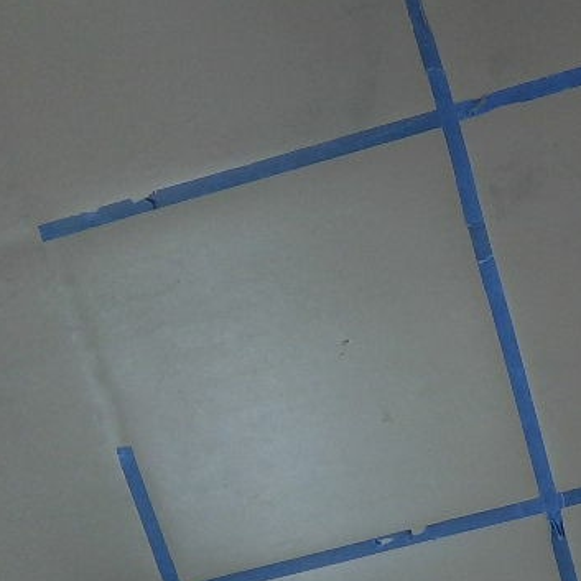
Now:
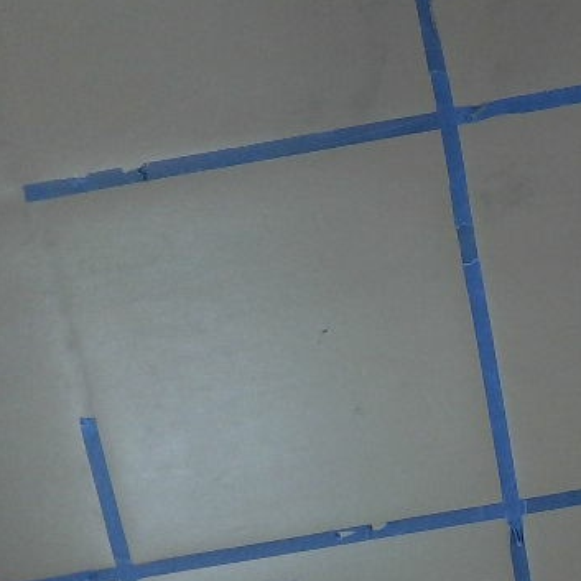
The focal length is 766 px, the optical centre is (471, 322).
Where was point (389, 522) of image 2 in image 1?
[428, 526]
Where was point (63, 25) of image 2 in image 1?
[59, 63]
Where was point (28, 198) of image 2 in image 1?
[44, 237]
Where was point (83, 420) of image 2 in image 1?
[119, 449]
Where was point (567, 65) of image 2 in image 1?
[564, 47]
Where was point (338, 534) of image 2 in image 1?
[378, 541]
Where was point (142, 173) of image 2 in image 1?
[151, 202]
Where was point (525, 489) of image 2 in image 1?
[562, 482]
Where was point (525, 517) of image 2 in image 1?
[564, 510]
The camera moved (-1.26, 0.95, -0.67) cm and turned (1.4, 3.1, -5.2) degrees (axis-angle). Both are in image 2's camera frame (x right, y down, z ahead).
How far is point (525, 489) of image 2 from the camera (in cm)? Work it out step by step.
Same point in image 1: (562, 482)
Lens distortion: small
With the camera's turn undone = (562, 482) rotated by (-1.4, -3.1, 5.2) degrees = (505, 507)
Shift in x = 505 - 525 = -20 px
Pixels from centre = 505 - 471 = 34 px
Depth = (focal length * move right - pixels from centre * move ahead) / shift = (766 * (-1.26) - 34 * (-0.67)) / (-20) = (-965.16 - (-22.78)) / (-20) = -942.38 / (-20) = 47.1 cm
